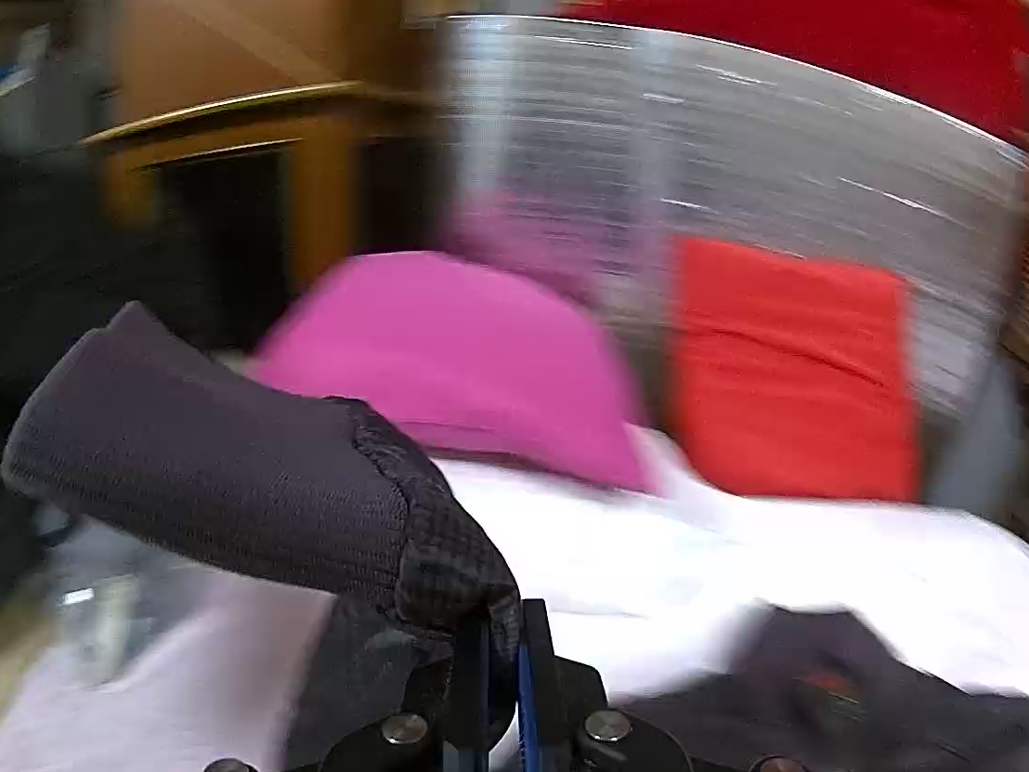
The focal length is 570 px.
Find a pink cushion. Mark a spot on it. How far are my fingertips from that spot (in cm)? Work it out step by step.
Where the fingertips would meet: at (490, 616), depth ≈ 13.1 cm
Pink cushion: at (457, 370), depth ≈ 49.6 cm
Ahead = object depth − fingertip depth = 49.6 − 13.1 = 36.5 cm
Right of the fingertips ≈ -3.0 cm
Down from the fingertips ≈ -12.0 cm
Straight-line distance = √(ahead² + right² + down²) = √(36.5² + (-3.0)² + (-12.0)²) = 38.5 cm
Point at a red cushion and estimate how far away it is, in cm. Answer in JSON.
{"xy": [784, 359], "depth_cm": 70.7}
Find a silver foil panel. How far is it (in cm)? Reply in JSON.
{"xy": [725, 138], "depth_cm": 69.0}
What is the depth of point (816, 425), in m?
0.678
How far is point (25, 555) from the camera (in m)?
0.325
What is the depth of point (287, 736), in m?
0.364
